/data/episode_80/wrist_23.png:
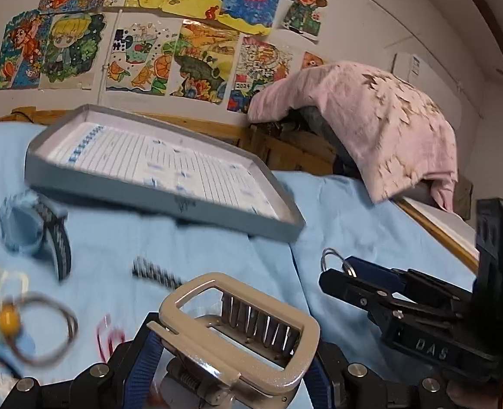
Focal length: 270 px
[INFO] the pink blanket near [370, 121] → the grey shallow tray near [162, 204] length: 0.518m.
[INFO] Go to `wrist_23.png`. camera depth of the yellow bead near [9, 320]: 0.104m.
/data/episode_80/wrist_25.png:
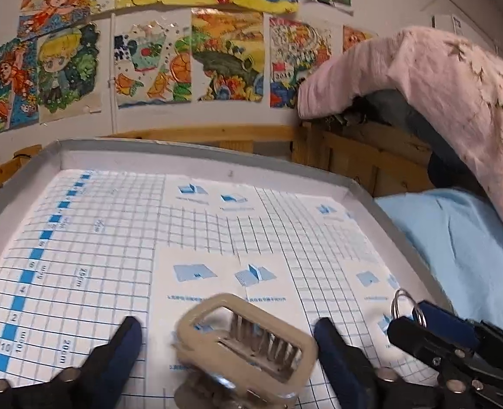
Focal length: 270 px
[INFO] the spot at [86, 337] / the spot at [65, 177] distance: 0.182m.
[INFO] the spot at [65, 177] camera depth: 0.220m.
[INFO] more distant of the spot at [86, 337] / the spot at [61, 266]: The spot at [61, 266].
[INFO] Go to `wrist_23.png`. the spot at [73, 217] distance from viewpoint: 0.228m.
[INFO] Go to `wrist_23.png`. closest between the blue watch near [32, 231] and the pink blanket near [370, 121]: The blue watch.
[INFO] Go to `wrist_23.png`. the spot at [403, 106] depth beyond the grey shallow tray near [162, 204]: 0.290m.
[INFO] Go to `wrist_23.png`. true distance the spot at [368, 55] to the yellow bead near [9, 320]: 1.726m.
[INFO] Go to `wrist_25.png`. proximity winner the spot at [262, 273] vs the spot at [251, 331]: The spot at [251, 331].
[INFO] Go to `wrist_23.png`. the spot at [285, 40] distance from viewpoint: 1.106m.
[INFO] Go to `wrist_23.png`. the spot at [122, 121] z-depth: 0.422m.
